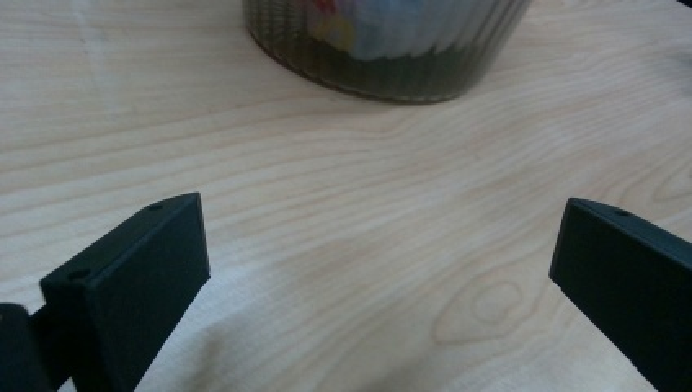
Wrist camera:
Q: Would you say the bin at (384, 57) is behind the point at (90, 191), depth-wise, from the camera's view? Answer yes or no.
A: yes
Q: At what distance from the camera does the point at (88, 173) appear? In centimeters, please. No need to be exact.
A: 13 centimeters
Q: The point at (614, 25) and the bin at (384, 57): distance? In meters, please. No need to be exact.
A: 0.34 meters
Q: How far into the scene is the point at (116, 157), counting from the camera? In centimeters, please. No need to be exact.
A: 14 centimeters
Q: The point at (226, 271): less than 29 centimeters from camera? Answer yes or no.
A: yes
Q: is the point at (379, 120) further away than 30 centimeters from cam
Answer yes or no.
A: no
